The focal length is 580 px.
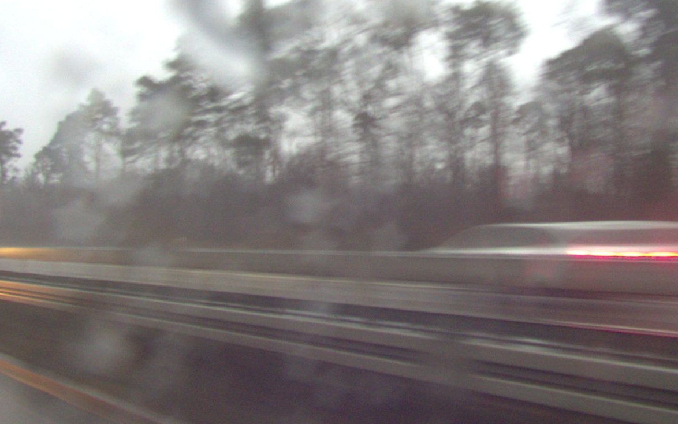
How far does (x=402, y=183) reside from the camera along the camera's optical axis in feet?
127

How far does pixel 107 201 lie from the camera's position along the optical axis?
6367cm

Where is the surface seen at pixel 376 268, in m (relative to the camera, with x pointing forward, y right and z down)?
(4.30, 0.29, 0.41)

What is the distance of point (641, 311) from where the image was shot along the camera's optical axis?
317 cm

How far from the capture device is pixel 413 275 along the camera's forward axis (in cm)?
405

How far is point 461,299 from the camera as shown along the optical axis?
12.5 feet

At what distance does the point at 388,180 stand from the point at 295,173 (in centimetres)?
2793

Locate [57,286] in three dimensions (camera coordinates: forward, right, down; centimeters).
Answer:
(881, -427, 111)

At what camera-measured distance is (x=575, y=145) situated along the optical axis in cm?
5503

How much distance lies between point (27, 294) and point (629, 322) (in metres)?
8.03

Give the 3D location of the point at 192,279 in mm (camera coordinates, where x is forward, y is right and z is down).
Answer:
(6044, -1526, 688)

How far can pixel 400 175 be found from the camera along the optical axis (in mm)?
38580

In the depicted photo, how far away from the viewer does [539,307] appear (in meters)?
3.51

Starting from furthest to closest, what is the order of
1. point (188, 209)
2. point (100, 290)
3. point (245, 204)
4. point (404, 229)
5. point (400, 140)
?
point (188, 209)
point (245, 204)
point (400, 140)
point (404, 229)
point (100, 290)

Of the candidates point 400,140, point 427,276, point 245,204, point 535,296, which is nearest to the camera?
point 535,296

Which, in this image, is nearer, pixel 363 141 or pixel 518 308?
pixel 518 308

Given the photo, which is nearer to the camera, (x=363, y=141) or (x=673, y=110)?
(x=673, y=110)

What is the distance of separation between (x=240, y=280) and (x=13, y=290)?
5.50 metres

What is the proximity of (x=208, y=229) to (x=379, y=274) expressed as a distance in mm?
52199

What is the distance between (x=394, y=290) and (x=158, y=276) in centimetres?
341

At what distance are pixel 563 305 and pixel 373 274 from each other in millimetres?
1422

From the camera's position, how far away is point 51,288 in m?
7.86

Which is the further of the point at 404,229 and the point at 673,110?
the point at 404,229
